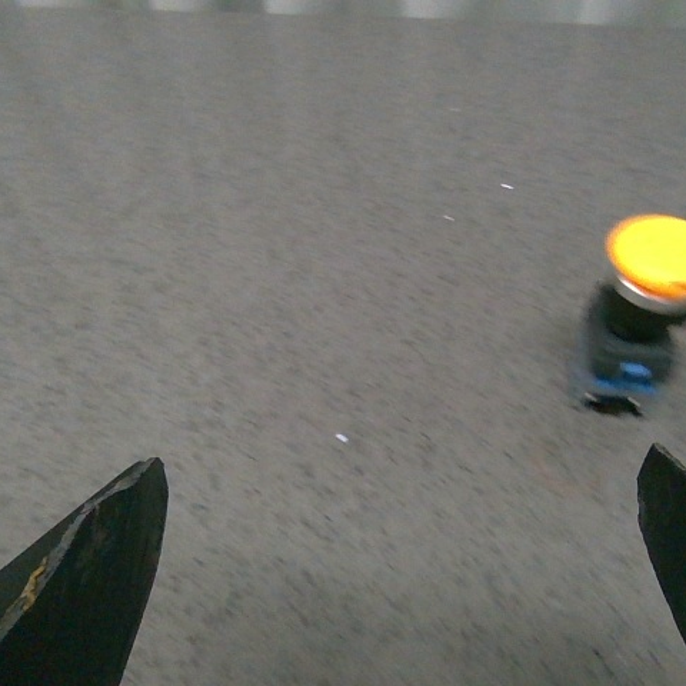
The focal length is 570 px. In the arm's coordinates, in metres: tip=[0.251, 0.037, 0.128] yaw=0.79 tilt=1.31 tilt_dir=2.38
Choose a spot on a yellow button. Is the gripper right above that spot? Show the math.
Yellow button: at (669, 256)
Going straight down, the gripper lands at: (380, 669)
Error right in the image ~ 0.105 m
Error up in the image ~ 0.108 m
Image right, in the arm's axes = (cos(yaw), sin(yaw)) = (cos(0.79), sin(0.79)) = (0.704, 0.710)
Image up, in the arm's axes = (-sin(yaw), cos(yaw)) = (-0.710, 0.704)
Move = error right * image right + error up * image up = 0.105 * (0.704, 0.710) + 0.108 * (-0.710, 0.704) = (-0.003, 0.151) m
Goal = tip + move = (0.251, 0.037) + (-0.003, 0.151) = (0.248, 0.188) m
Distance to move = sqrt((-0.003)**2 + 0.151**2) = 0.151 m
Lined up (within 0.02 m)? 0.151 >= 0.02, so no
